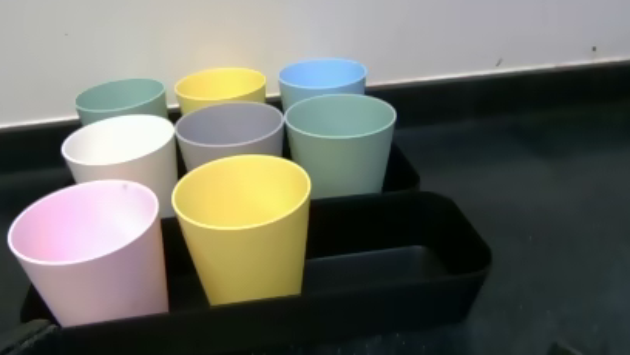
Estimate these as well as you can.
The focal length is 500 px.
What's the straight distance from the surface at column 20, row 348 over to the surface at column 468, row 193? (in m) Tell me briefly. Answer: Estimated: 0.391 m.
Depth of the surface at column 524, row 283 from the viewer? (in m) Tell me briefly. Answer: About 0.331 m.
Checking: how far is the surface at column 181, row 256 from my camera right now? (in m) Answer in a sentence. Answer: I'd say 0.333 m.
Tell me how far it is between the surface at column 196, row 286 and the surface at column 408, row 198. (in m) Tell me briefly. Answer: Approximately 0.154 m.
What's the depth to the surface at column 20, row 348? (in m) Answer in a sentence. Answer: That's 0.082 m.
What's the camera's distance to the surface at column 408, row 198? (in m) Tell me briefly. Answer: About 0.340 m from the camera.
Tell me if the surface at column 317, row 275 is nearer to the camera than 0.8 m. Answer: Yes
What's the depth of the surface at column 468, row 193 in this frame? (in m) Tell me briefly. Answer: 0.429 m or so.
